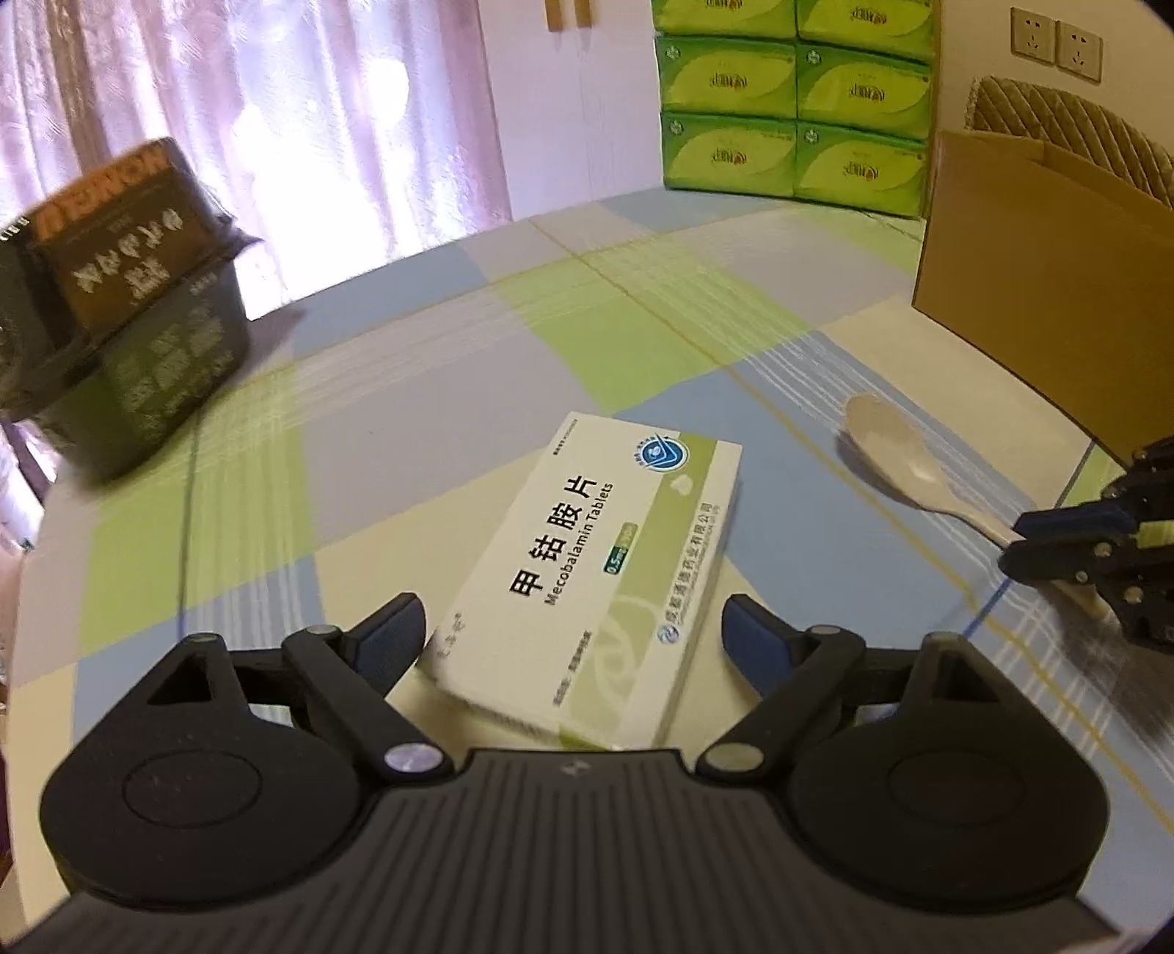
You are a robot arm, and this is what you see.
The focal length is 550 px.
Width of the white medicine box please. (in mm) about 70 millimetres
